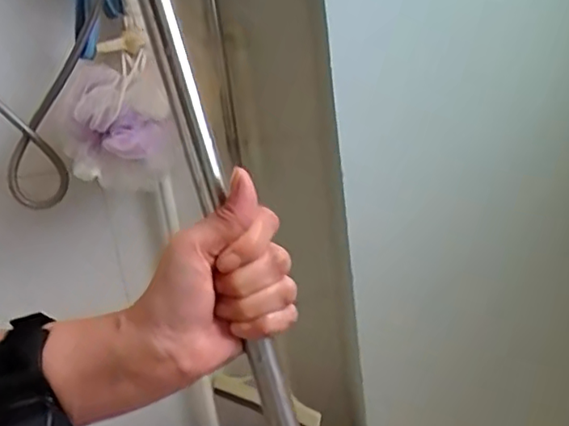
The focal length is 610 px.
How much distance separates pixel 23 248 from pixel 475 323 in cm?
72.8

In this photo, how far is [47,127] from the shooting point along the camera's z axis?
86.6 cm

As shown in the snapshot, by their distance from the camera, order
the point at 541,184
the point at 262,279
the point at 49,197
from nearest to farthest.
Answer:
1. the point at 262,279
2. the point at 541,184
3. the point at 49,197

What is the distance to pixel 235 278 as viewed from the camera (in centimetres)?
33.9

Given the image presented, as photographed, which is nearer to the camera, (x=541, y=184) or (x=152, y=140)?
(x=541, y=184)

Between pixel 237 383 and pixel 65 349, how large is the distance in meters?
0.774

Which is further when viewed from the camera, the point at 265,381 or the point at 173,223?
the point at 173,223

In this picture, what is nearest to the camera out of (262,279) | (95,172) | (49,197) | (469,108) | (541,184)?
(262,279)

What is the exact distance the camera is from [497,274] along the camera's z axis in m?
0.899

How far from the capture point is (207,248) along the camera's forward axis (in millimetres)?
326

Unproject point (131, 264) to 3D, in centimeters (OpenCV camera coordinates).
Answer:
(-25.5, 8.5, 100.9)

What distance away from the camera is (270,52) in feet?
3.136

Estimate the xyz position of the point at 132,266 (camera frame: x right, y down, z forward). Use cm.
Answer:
(-25.2, 9.0, 101.1)

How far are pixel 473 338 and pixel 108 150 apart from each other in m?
0.648

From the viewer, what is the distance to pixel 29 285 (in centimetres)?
96.8

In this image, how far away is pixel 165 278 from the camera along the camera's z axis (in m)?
0.330

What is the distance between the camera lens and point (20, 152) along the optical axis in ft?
2.923

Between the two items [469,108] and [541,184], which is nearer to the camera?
[469,108]

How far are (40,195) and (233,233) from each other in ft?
2.282

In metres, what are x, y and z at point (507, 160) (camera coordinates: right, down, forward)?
(0.226, -0.054, 0.616)

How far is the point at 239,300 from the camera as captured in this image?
0.335 m

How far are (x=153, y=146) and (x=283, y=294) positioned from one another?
21.38 inches

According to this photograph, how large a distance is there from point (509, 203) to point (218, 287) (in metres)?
0.513
